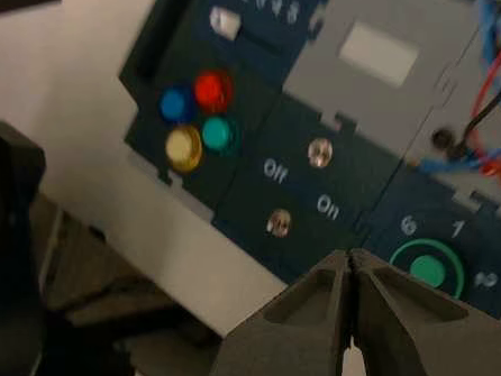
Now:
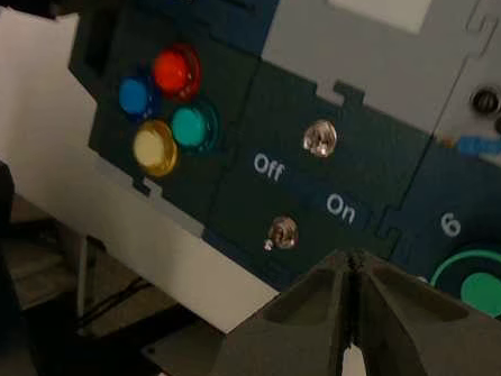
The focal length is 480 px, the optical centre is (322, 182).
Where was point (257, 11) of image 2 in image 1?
[284, 55]
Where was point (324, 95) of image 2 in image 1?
[326, 121]
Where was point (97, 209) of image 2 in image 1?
[105, 202]
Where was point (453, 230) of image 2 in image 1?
[410, 230]
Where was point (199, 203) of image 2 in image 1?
[213, 195]
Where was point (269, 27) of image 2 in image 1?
[291, 67]
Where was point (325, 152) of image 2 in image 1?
[321, 162]
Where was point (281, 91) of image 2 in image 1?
[294, 115]
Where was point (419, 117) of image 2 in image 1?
[394, 144]
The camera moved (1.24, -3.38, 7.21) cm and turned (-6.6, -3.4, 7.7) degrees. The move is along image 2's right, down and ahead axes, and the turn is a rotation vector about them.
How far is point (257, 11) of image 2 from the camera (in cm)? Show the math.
Match in image 1: (284, 55)
Lens distortion: small
Without the rotation = (284, 55) rotated by (6.6, 3.4, -7.7) degrees = (291, -1)
Parallax in x = 291 − 257 = 34 px
Pixels from centre = 291 − 322 = -31 px
Depth = (focal length × move right − pixels from centre × move ahead) / parallax = (480 × 1.24 − (-31) × 7.21) / 34 = (595.2 − (-223.51)) / 34 = 818.71 / 34 = 24.1 cm
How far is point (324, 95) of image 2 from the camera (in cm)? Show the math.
Match in image 1: (326, 121)
Lens distortion: small
Without the rotation = (326, 121) rotated by (6.6, 3.4, -7.7) degrees = (343, 62)
Parallax in y = 62 − 95 = -33 px
Pixels from centre = 62 − 182 = -120 px
Depth = (focal length × move down − pixels from centre × move ahead) / parallax = (480 × (-3.38) − (-120) × 7.21) / (-33) = (-1622.4 − (-865.2)) / (-33) = -757.2 / (-33) = 22.9 cm
